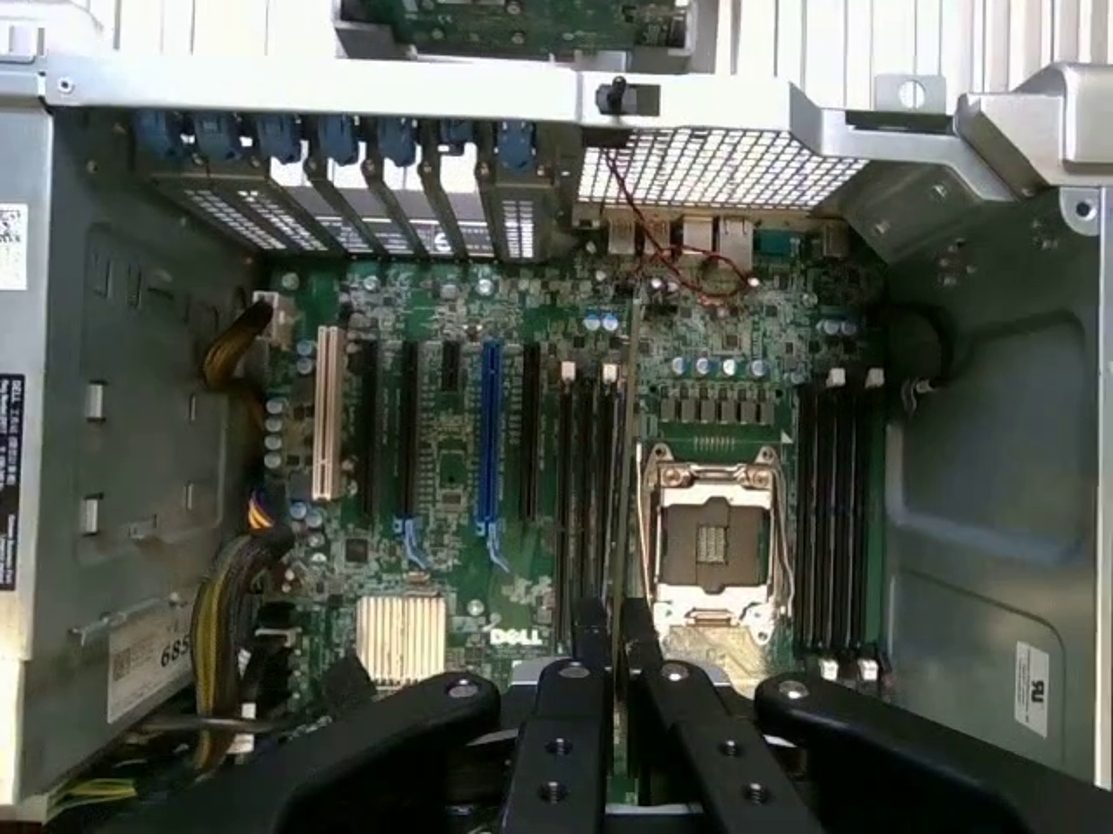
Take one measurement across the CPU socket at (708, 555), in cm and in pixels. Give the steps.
True size ≈ 8.3 cm
Endpoints: (708, 464), (708, 626)
Apparent size = 626 - 464 = 162 px
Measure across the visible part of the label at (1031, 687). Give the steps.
True size ≈ 3.0 cm
Endpoints: (1030, 728), (1033, 646)
Apparent size = sqrt((1033 - 1030)^2 + (728 - 646)^2) = 82 px
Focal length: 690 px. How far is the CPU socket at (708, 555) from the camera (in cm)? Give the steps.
Distance from the camera = focal length * true size / apparent size = 690 * 8.3 / 162 = 35.4 cm
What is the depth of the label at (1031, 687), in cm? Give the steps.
Distance from the camera = focal length * true size / apparent size = 690 * 3.0 / 82 = 25.2 cm
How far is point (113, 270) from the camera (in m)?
0.234
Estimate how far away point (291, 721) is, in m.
0.279
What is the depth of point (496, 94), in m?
0.204
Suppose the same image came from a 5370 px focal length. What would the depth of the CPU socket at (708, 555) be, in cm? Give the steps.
Distance from the camera = focal length * true size / apparent size = 5370 * 8.3 / 162 = 275.1 cm
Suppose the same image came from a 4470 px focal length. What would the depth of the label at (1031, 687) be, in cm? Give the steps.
Distance from the camera = focal length * true size / apparent size = 4470 * 3.0 / 82 = 163.5 cm
